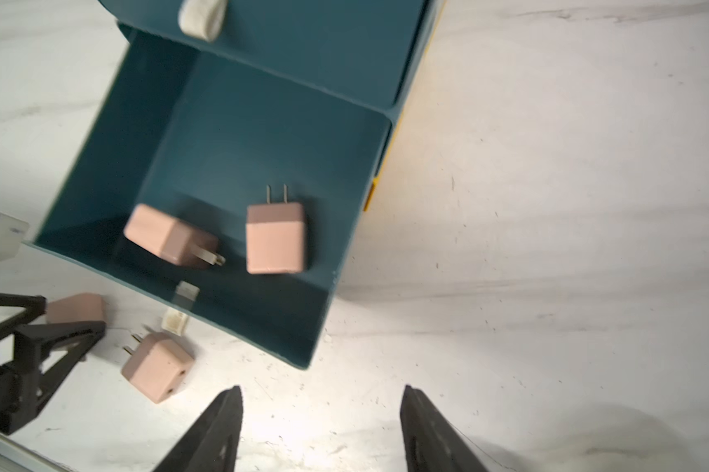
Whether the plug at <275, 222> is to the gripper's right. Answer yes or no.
no
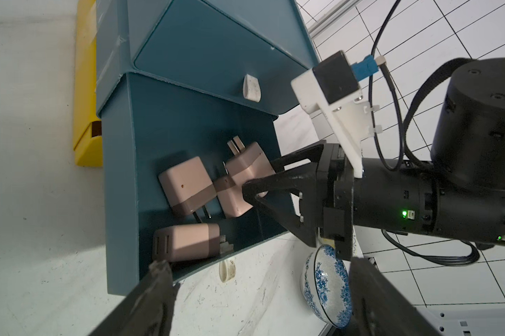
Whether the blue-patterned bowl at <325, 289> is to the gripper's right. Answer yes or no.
yes
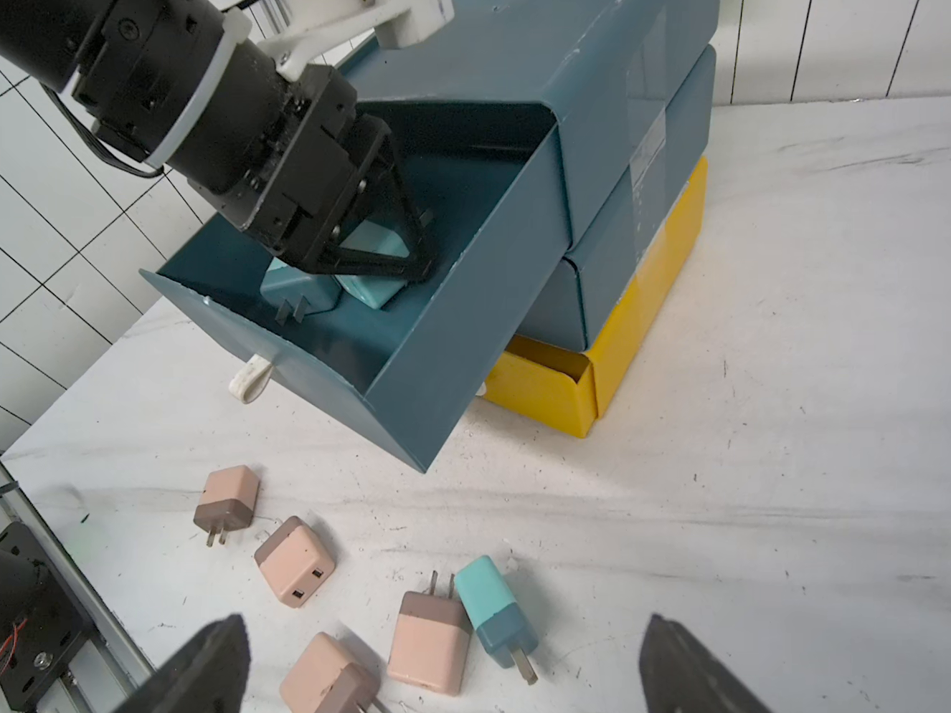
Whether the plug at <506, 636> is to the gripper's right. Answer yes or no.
yes
